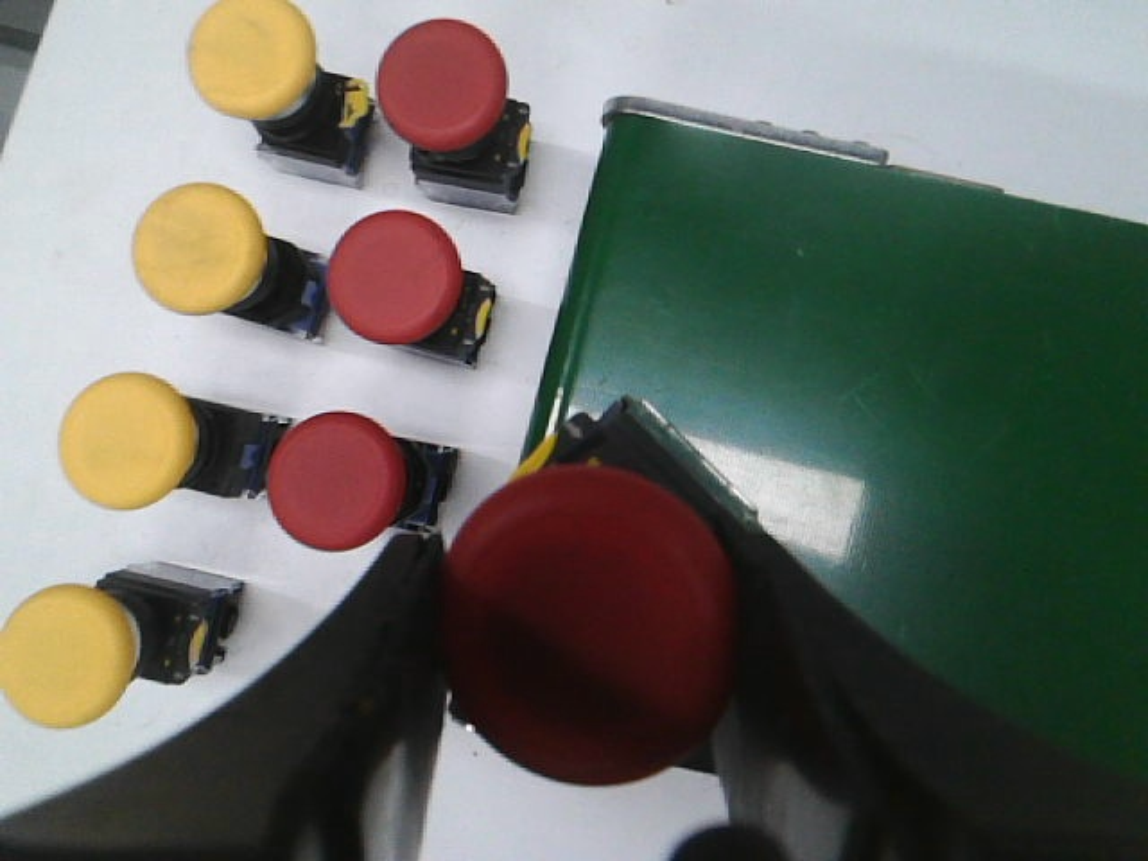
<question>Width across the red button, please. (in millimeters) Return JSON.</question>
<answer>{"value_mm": 36}</answer>
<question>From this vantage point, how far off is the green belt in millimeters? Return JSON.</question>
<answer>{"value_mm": 242}</answer>
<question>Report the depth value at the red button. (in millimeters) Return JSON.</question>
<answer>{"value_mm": 107}</answer>
